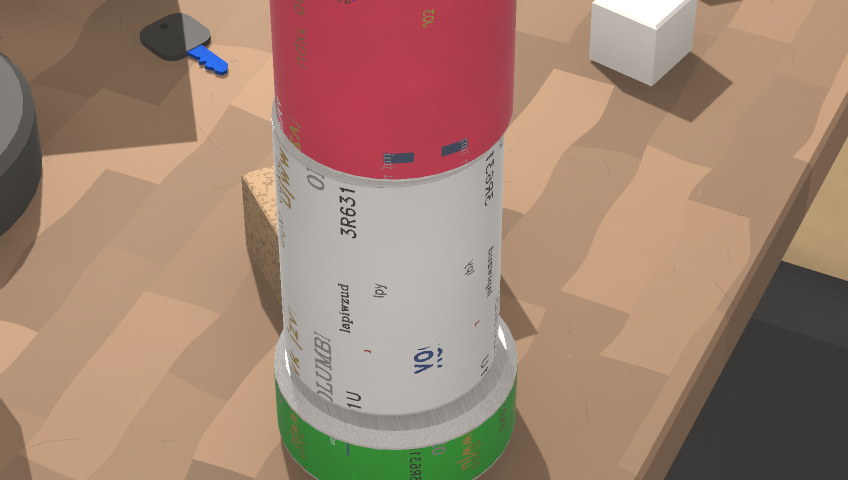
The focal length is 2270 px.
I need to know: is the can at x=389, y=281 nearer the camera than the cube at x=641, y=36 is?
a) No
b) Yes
b
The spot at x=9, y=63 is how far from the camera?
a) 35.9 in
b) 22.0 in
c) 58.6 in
a
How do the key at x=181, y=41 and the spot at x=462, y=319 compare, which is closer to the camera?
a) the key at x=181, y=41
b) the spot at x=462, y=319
b
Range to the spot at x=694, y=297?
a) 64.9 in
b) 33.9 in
b
